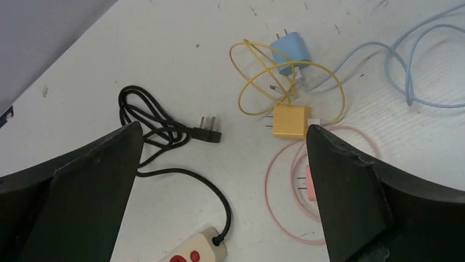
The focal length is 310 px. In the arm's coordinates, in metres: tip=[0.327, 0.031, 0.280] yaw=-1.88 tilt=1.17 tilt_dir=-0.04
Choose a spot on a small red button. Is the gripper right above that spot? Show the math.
Small red button: at (195, 256)
Spot straight below the gripper: (347, 150)
Gap right in the image ~ -0.205 m
Gap up in the image ~ -0.143 m
Image right, in the arm's axes = (cos(yaw), sin(yaw)) = (cos(-1.88), sin(-1.88)) = (-0.304, -0.953)
Image up, in the arm's axes = (-sin(yaw), cos(yaw)) = (0.953, -0.304)
Move = gap right * image right + gap up * image up = -0.205 * (-0.304, -0.953) + (-0.143) * (0.953, -0.304) = (-0.074, 0.239) m
New position = tip + move = (0.327, 0.031) + (-0.074, 0.239) = (0.253, 0.270) m
Distance to move = sqrt((-0.074)**2 + 0.239**2) = 0.250 m
Lined up (within 0.02 m)? 0.250 >= 0.02, so no
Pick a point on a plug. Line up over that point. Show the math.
Plug: at (204, 132)
Spot straight below the gripper: (347, 150)
Gap right in the image ~ -0.192 m
Gap up in the image ~ 0.028 m
Image right, in the arm's axes = (cos(yaw), sin(yaw)) = (cos(-1.88), sin(-1.88)) = (-0.304, -0.953)
Image up, in the arm's axes = (-sin(yaw), cos(yaw)) = (0.953, -0.304)
Move = gap right * image right + gap up * image up = -0.192 * (-0.304, -0.953) + 0.028 * (0.953, -0.304) = (0.085, 0.174) m
New position = tip + move = (0.327, 0.031) + (0.085, 0.174) = (0.412, 0.205) m
Distance to move = sqrt(0.085**2 + 0.174**2) = 0.194 m
Lined up before moving (within 0.02 m)? 0.194 >= 0.02, so no
